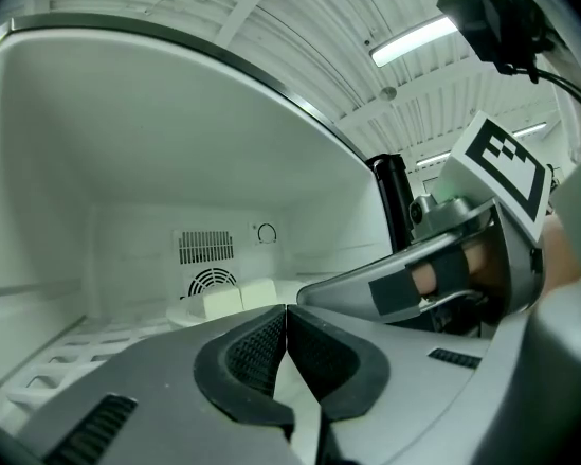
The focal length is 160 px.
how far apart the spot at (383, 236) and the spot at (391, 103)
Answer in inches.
About 105.9 in
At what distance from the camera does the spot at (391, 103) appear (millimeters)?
About 1684 mm
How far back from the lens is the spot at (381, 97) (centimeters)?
About 142.5 cm
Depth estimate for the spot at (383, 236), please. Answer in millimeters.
About 234 mm
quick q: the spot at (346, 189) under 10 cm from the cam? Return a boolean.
False
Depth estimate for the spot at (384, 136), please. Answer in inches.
About 109.1 in
